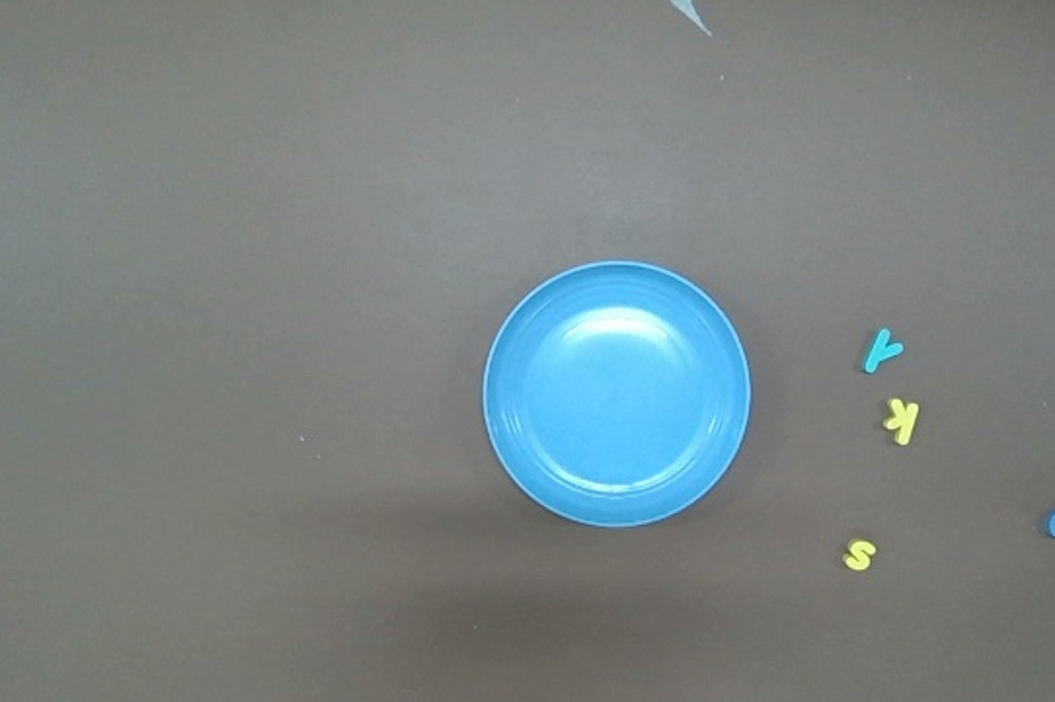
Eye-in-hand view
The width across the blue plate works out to 20 centimeters.
